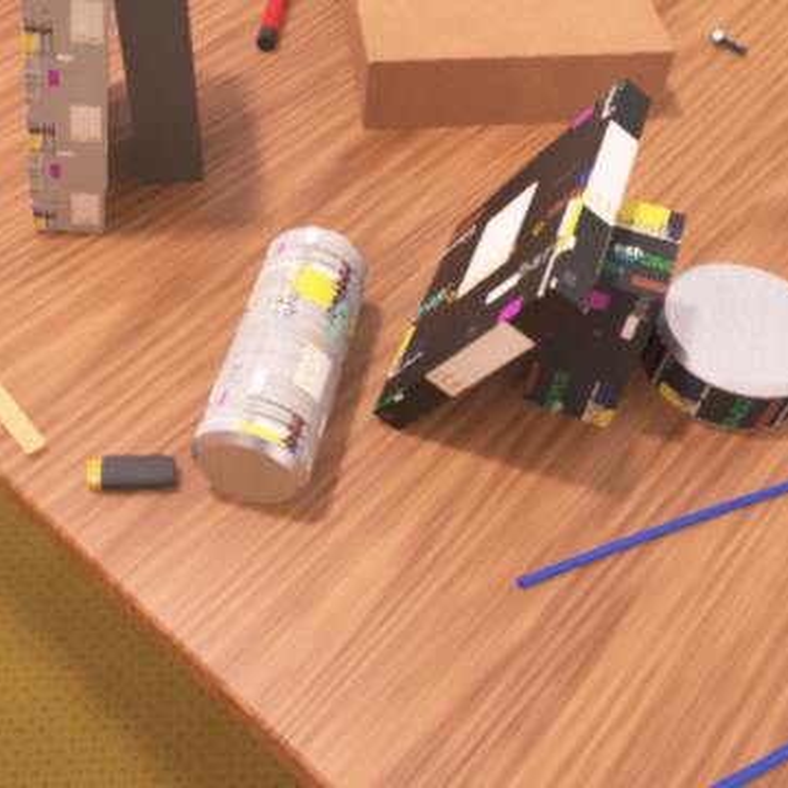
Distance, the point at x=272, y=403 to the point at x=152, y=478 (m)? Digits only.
0.070
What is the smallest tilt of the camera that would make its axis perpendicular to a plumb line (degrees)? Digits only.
53
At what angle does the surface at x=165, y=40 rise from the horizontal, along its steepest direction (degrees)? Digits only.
90
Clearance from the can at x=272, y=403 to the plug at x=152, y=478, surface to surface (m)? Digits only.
0.013
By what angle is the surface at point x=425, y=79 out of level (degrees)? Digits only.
90
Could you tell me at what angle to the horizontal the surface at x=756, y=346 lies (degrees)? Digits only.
0
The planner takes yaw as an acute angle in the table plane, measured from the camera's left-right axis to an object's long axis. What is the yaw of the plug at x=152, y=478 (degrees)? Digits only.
5
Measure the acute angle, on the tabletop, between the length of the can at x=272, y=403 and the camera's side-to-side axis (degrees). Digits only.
79
